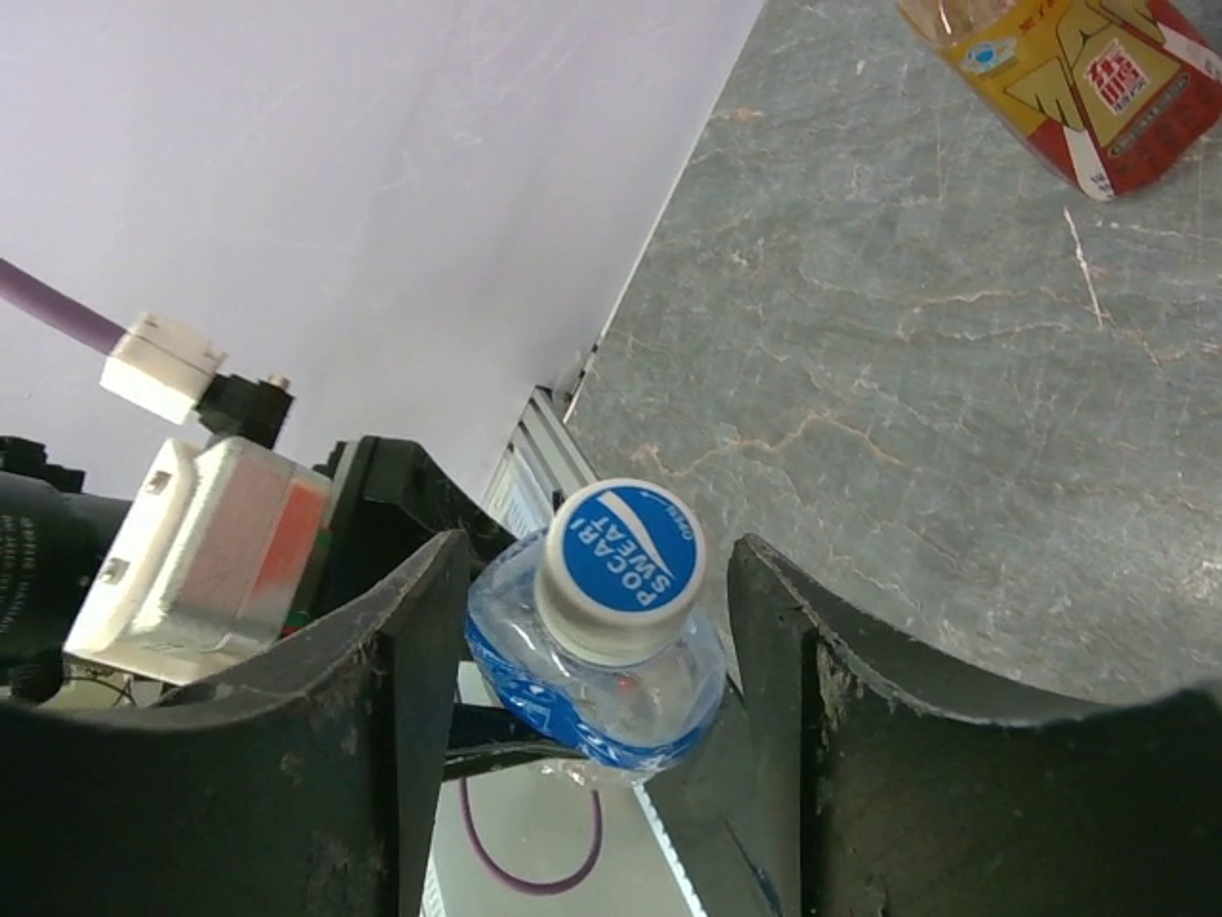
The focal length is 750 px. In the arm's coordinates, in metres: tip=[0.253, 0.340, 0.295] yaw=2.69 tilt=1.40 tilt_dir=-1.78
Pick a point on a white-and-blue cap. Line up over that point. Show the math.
White-and-blue cap: at (621, 572)
Going straight down, the gripper lands at: (1170, 650)
Error right in the picture ~ 0.014 m (as if seen from straight overhead; perspective puts the point's pixel left of the landing spot)
Error up in the picture ~ -0.009 m (as if seen from straight overhead; perspective puts the point's pixel above the landing spot)
Picture right, in the arm's axes = (cos(yaw), sin(yaw)) = (cos(2.69), sin(2.69)) = (-0.900, 0.436)
Picture up, in the arm's axes = (-sin(yaw), cos(yaw)) = (-0.436, -0.900)
Move = error right * picture right + error up * picture up = 0.014 * (-0.900, 0.436) + (-0.009) * (-0.436, -0.900) = (-0.009, 0.014) m
Target = tip + move = (0.253, 0.340) + (-0.009, 0.014) = (0.244, 0.354) m
Length of the move = sqrt((-0.009)**2 + 0.014**2) = 0.017 m
Lined up to begin with (within 0.02 m)? 0.017 < 0.02, so yes
